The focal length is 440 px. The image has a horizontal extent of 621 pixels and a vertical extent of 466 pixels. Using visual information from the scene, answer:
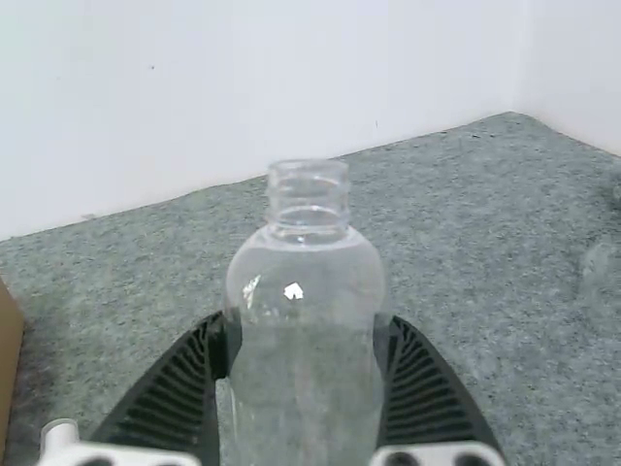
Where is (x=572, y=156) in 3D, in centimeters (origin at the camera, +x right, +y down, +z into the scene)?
(26.1, -7.9, 45.2)

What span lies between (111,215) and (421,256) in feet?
1.061

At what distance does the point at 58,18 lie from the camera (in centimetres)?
36.1

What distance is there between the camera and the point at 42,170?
0.420m

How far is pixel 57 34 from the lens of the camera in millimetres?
366

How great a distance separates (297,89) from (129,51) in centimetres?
16.2

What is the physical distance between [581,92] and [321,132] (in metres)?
0.306

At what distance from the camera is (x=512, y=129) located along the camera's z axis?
20.16 inches

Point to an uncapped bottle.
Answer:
(306, 282)

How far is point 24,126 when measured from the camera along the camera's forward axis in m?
0.396

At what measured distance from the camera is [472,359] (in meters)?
0.270

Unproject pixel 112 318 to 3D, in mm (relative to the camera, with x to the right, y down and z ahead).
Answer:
(-158, 65, 334)

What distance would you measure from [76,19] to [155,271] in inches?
8.68

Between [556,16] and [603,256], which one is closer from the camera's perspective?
[603,256]

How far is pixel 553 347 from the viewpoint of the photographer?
27.4cm

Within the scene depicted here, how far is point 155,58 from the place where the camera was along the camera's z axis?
399mm

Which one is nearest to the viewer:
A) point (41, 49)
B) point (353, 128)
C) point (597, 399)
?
point (597, 399)

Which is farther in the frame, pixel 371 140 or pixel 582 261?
pixel 371 140
